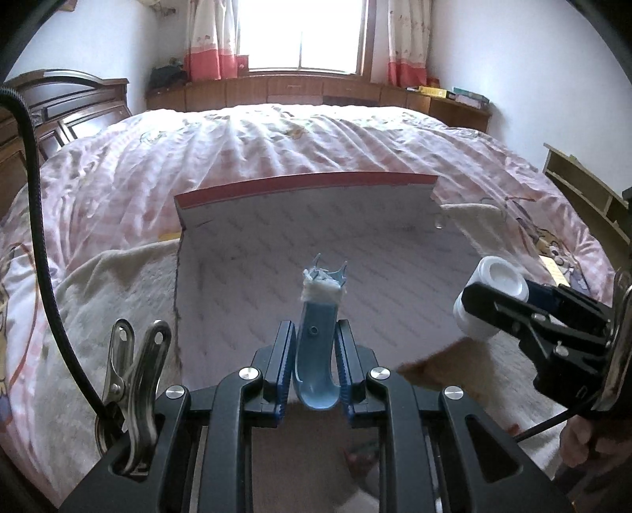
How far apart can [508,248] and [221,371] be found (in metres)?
0.444

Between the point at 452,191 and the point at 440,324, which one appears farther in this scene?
the point at 452,191

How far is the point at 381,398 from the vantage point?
7.1 centimetres

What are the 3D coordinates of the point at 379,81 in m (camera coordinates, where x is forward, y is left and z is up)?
(2.152, -0.723, 2.145)

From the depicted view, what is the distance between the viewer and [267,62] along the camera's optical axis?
1910 mm

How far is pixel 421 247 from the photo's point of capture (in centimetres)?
28.9

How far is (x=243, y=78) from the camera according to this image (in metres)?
1.618

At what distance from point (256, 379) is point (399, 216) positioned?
0.847 ft

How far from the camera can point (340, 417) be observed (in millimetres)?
160

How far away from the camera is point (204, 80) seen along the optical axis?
1557mm

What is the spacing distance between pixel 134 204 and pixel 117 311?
0.193 metres

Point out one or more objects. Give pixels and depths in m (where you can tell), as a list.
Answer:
- bed [276,138]: 0.433 m
- open cardboard box [276,236]: 0.249 m
- steel spring clip [134,374]

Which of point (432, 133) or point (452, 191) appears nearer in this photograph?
point (452, 191)

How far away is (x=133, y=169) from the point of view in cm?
35.0

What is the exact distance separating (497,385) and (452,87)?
9.562 ft

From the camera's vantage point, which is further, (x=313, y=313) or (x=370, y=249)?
(x=370, y=249)

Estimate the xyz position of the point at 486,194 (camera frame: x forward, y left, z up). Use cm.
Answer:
(37.8, -33.2, 14.0)

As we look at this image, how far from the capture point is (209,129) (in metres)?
0.482
